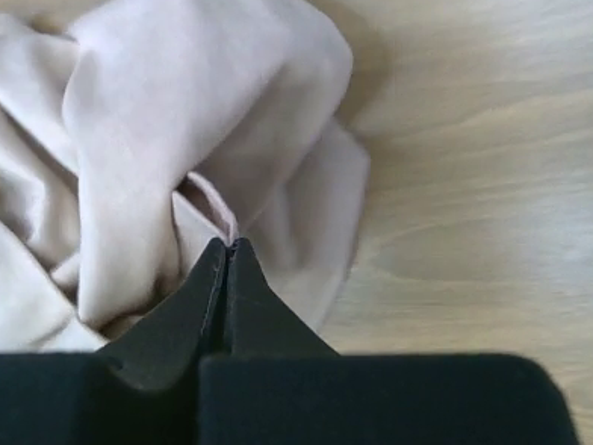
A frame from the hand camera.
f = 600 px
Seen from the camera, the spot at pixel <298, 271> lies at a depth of 264mm.
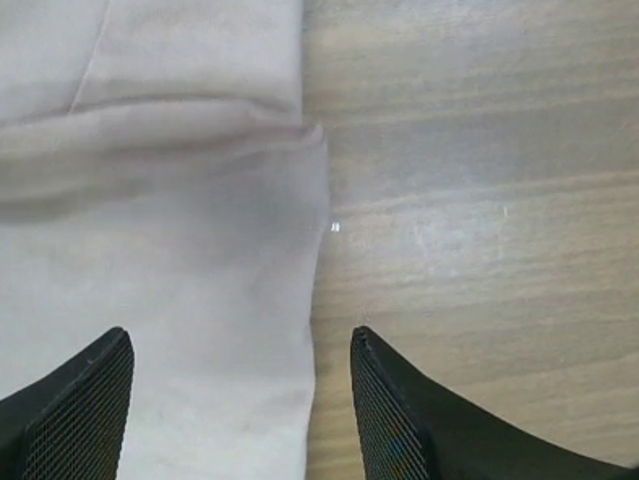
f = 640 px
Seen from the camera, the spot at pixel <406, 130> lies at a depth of 199mm.
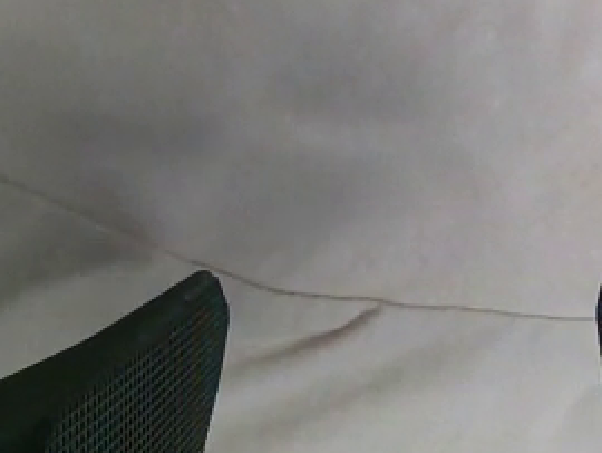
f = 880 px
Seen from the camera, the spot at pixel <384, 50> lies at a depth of 169mm.
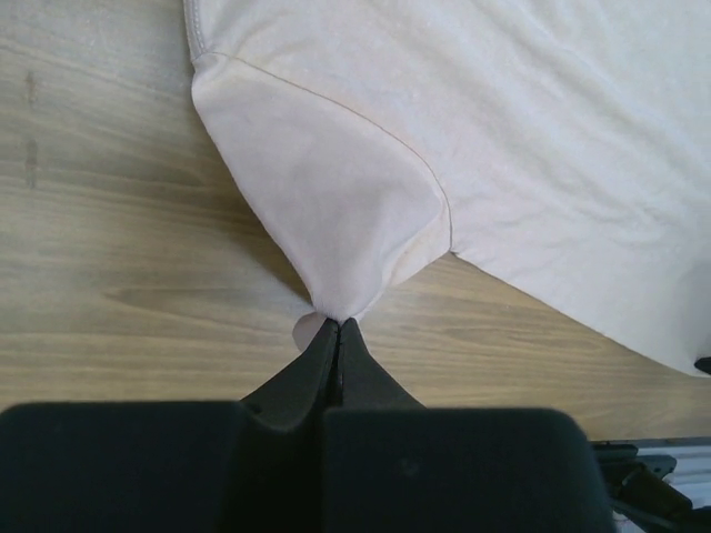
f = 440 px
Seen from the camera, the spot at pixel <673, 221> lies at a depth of 435mm.
